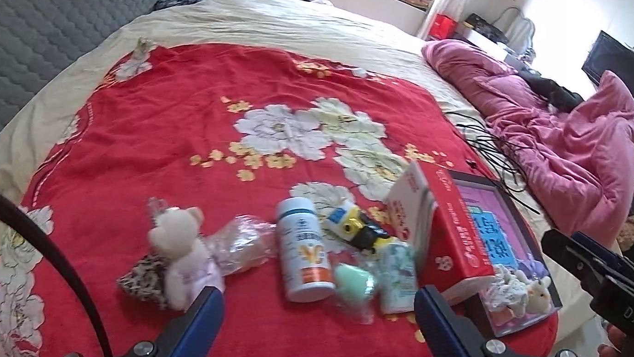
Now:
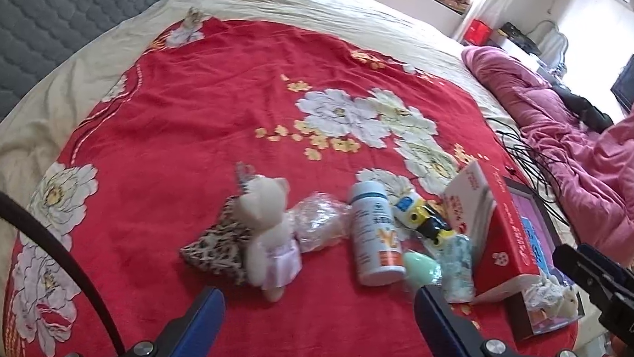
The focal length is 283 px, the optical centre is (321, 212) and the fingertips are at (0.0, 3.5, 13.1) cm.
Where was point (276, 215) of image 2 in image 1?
[186, 244]
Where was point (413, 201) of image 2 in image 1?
[346, 211]
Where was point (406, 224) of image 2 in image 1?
[341, 236]
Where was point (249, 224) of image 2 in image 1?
[165, 254]
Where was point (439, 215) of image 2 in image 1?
[377, 223]
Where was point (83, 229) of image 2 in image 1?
[43, 267]
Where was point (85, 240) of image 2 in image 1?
[44, 277]
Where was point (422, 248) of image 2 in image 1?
[353, 260]
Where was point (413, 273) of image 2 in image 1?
[343, 286]
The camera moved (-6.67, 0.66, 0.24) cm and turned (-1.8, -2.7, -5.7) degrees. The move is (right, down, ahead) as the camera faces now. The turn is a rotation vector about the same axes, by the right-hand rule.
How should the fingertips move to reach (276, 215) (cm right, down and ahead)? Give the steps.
In image 1: (186, 244)
Lens distortion: too large to triangulate
Depth by eye: about 21.6 cm
Right of the camera = (x - centre x) * depth / focal length = (276 - 321) * 21.6 / 283 = -3.4 cm
Down from the camera = (y - centre y) * depth / focal length = (215 - 212) * 21.6 / 283 = 0.2 cm
From the fingertips = (right, down, depth) - fingertips = (-3.4, 0.2, 21.6) - (0.0, 3.5, 13.1) = (-3.4, -3.3, 8.5) cm
If I closed now, would that point be between the fingertips? no
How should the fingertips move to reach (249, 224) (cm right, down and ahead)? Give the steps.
In image 1: (165, 254)
Lens distortion: too large to triangulate
Depth by eye: about 20.7 cm
Right of the camera = (x - centre x) * depth / focal length = (249 - 321) * 20.7 / 283 = -5.3 cm
Down from the camera = (y - centre y) * depth / focal length = (224 - 212) * 20.7 / 283 = 0.9 cm
From the fingertips = (right, down, depth) - fingertips = (-5.3, 0.9, 20.7) - (0.0, 3.5, 13.1) = (-5.3, -2.6, 7.6) cm
If I closed now, would that point be between the fingertips? no
